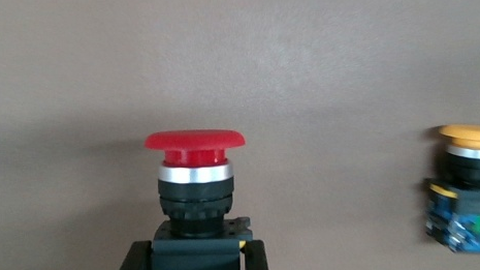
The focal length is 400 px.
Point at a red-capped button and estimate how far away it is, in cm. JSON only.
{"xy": [190, 148], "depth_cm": 14.9}
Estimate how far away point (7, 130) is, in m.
0.247
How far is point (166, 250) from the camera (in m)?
0.147
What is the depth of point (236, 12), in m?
0.253
